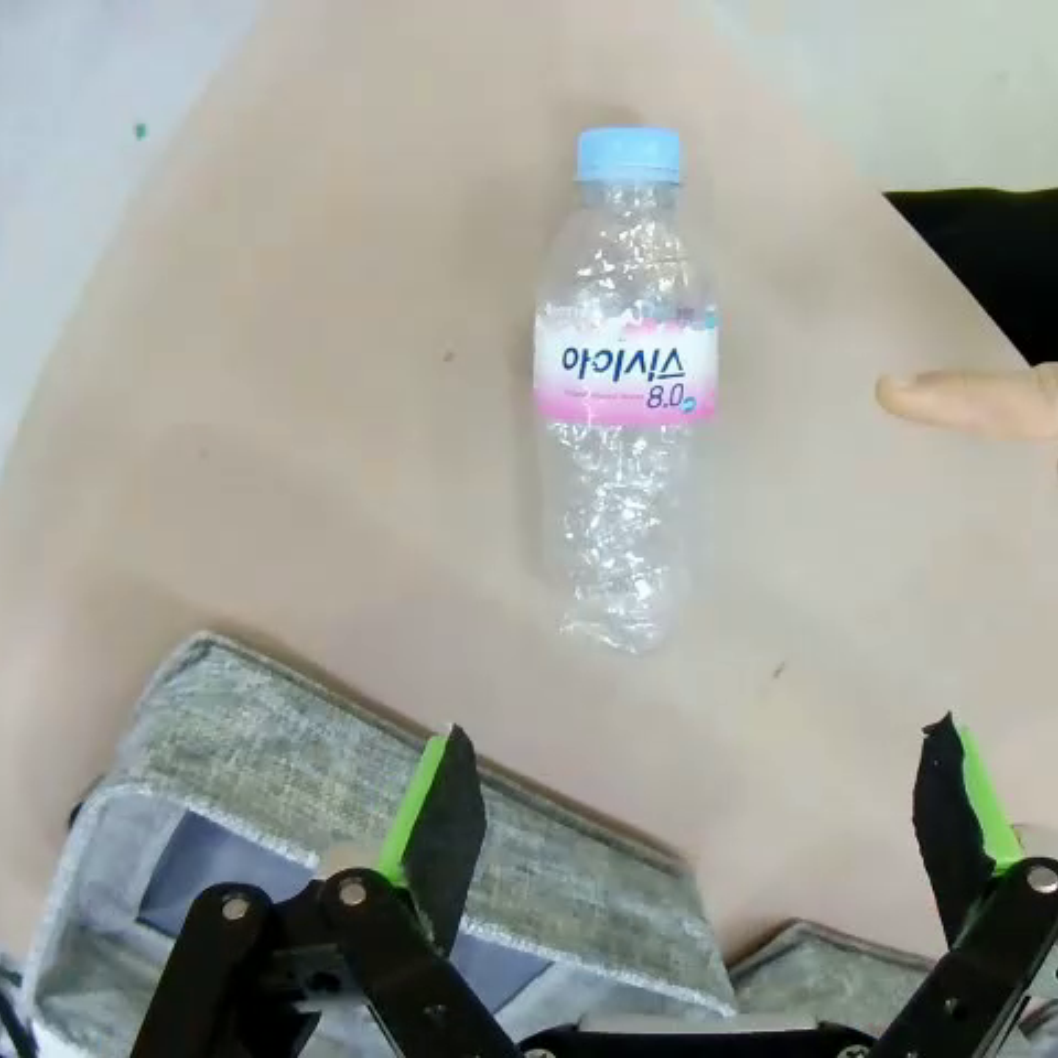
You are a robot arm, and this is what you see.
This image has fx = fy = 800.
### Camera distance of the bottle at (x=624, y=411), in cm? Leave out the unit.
23.4

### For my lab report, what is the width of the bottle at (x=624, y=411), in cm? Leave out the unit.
5.7

